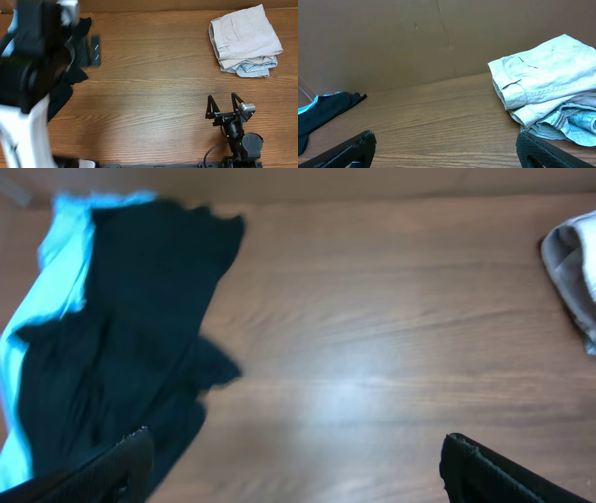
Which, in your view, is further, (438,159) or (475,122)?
(475,122)

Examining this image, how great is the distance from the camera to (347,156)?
69 mm

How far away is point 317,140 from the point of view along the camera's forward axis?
0.49m

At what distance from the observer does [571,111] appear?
276 mm

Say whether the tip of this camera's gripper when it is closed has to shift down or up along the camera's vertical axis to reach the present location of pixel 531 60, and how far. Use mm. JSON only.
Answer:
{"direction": "up", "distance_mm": 94}

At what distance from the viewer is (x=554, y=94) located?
0.28 meters

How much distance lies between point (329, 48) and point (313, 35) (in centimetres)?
7.5

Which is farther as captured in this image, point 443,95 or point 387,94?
point 387,94

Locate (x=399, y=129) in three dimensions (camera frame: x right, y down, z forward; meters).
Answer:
(-0.132, 0.131, 0.429)

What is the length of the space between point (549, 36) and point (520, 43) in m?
0.10

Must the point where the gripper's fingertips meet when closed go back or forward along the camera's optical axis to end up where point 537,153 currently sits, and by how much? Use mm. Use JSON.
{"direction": "back", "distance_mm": 20}

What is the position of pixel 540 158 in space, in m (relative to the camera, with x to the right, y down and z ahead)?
(0.046, 0.036, 0.073)

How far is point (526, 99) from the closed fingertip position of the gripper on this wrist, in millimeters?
262

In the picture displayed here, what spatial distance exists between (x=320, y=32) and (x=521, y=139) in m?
0.82

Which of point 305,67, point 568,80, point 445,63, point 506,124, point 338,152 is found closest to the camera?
point 338,152

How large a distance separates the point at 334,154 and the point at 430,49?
0.56m

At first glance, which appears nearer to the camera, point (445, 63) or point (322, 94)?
point (445, 63)

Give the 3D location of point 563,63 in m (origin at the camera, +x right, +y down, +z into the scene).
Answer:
(0.256, -0.044, 0.325)

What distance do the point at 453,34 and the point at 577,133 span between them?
1.477 ft

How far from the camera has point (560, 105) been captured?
0.28m

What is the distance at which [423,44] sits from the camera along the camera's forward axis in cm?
59.7

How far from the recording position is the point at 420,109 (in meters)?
0.50

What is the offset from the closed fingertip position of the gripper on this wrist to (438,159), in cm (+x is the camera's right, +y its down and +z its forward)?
(-1.4, 12.0, 21.0)

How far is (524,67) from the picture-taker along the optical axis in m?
0.36

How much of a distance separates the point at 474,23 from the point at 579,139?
43.2 cm

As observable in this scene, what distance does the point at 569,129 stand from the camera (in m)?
0.27

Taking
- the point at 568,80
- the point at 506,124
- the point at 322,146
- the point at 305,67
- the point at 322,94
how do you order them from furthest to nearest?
the point at 322,94 → the point at 305,67 → the point at 322,146 → the point at 506,124 → the point at 568,80
